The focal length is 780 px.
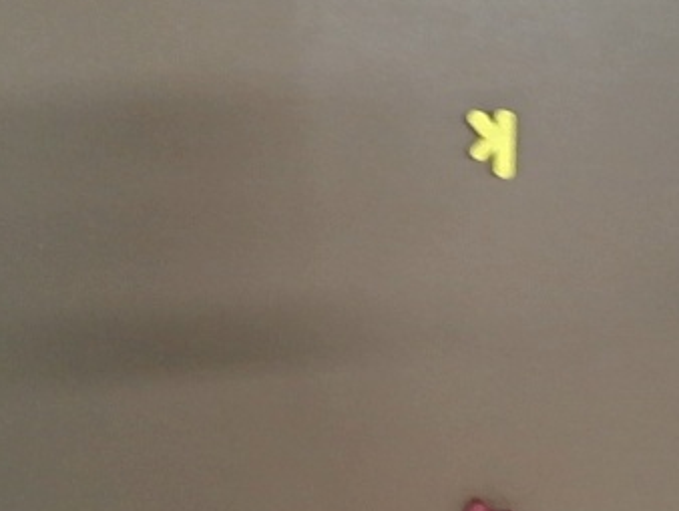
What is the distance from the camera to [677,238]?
410 millimetres

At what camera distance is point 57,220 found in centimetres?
40.7

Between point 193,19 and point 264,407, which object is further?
point 264,407

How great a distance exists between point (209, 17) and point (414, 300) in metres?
0.172

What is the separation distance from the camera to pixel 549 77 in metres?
0.390

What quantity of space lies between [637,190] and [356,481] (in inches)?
8.97

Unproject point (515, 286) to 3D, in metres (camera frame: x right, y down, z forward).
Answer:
(0.096, 0.017, 0.417)

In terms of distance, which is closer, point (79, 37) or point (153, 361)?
point (79, 37)

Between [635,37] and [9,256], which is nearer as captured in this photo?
[635,37]

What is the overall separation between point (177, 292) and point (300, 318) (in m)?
0.065

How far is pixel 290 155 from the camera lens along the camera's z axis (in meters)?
0.399

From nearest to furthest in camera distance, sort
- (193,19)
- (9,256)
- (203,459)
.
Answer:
(193,19)
(9,256)
(203,459)

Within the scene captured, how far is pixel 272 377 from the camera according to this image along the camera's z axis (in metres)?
0.430

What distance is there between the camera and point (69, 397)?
17.02 inches

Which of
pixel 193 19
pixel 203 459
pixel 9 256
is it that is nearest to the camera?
pixel 193 19

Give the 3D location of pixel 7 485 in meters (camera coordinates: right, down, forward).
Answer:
(-0.188, 0.131, 0.446)

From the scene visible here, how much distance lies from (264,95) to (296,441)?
7.45 inches

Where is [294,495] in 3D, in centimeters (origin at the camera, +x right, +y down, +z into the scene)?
(-2.7, 14.2, 45.0)

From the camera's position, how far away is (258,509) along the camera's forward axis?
452 millimetres

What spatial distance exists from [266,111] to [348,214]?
6.4cm

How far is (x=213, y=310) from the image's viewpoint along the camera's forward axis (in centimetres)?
42.0

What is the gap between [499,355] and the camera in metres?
0.427

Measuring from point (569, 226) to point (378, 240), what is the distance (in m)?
0.102
